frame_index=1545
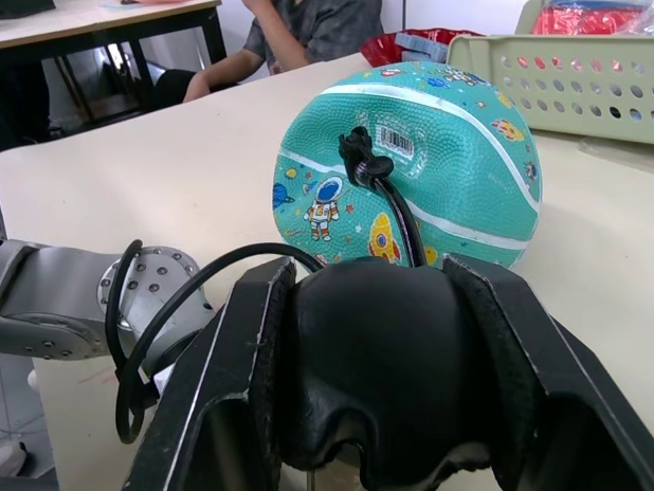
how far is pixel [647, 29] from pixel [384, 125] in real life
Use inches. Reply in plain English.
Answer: They're about 17 inches apart.
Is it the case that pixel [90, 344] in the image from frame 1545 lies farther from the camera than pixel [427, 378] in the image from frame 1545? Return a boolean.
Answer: True
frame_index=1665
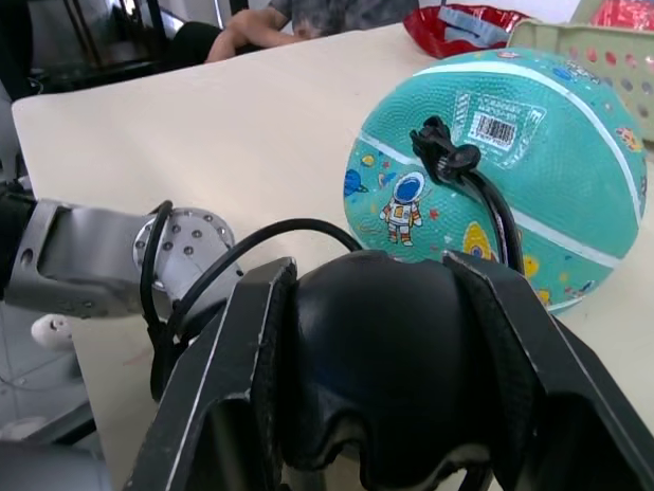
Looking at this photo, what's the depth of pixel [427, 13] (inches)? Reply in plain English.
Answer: Looks like 29 inches.
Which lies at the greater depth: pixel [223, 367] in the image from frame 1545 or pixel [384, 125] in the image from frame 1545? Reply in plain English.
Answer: Pixel [384, 125] in the image from frame 1545 is deeper.
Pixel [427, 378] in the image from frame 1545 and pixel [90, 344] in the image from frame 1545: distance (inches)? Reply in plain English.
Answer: 9 inches or so.
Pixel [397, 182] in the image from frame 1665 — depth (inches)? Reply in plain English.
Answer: I'd estimate 10 inches.
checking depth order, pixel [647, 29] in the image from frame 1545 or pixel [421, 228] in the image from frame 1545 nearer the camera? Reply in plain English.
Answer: Pixel [421, 228] in the image from frame 1545, it seems.
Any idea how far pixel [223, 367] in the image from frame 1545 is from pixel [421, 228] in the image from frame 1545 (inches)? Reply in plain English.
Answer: roughly 7 inches
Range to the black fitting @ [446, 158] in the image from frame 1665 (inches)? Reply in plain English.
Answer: Approximately 8 inches.
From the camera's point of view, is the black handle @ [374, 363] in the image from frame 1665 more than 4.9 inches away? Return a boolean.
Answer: False
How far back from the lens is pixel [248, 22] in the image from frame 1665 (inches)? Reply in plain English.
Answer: 47 inches from the camera.
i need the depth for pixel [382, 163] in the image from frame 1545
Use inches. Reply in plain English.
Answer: About 9 inches.
